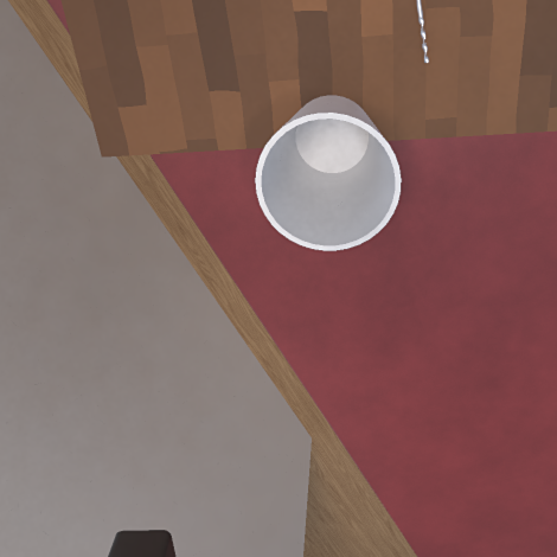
Is the drill bit less than 60 centimetres from the gripper's fingertips?
Answer: yep
Along the approach direction, how far is the cup past the fingertips?
Answer: 32.2 centimetres
Does the cup appear on the right-hand side relative to the gripper?
Answer: nope
Determine whether the spot at (x=352, y=255) is within 10 centimetres of the end-effector fingertips.
Answer: nope
